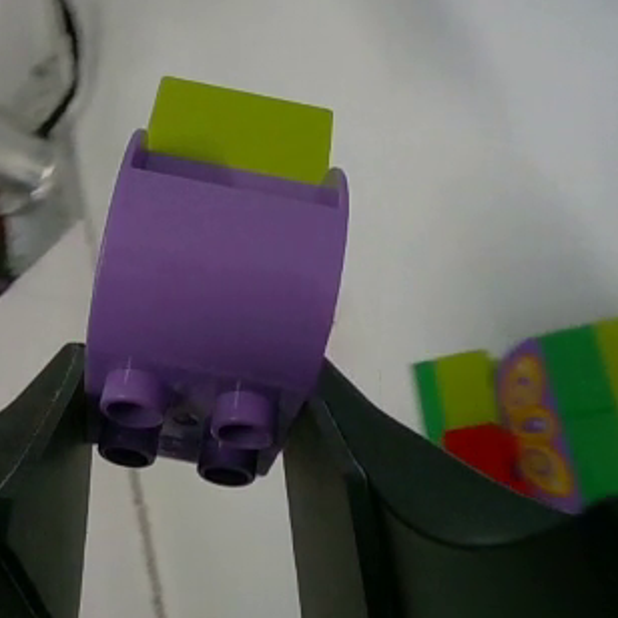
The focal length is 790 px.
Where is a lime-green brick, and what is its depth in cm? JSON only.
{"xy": [213, 125], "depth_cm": 13.4}
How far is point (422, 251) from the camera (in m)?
0.38
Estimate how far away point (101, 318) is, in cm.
10.5
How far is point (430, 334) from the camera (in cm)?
36.4
